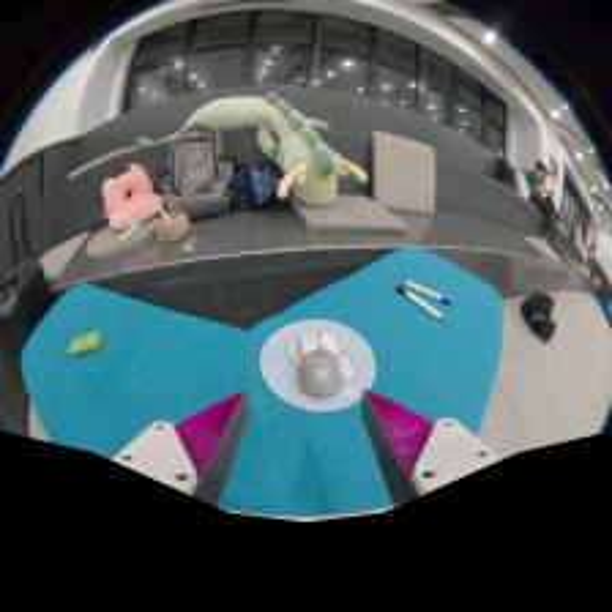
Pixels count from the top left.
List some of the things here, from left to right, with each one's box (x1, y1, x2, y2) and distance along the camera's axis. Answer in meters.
- pink plush pillow: [101, 164, 161, 230]; 0.822 m
- green dragon plush toy: [137, 93, 369, 208]; 0.833 m
- gray backpack: [158, 126, 232, 219]; 0.834 m
- dark blue patterned bag: [227, 161, 281, 210]; 0.944 m
- round light blue mat: [260, 320, 377, 413]; 0.383 m
- beige seat cushion: [290, 194, 407, 232]; 0.987 m
- gray mouse toy: [298, 333, 344, 399]; 0.340 m
- beige seat cushion: [372, 131, 437, 213]; 1.135 m

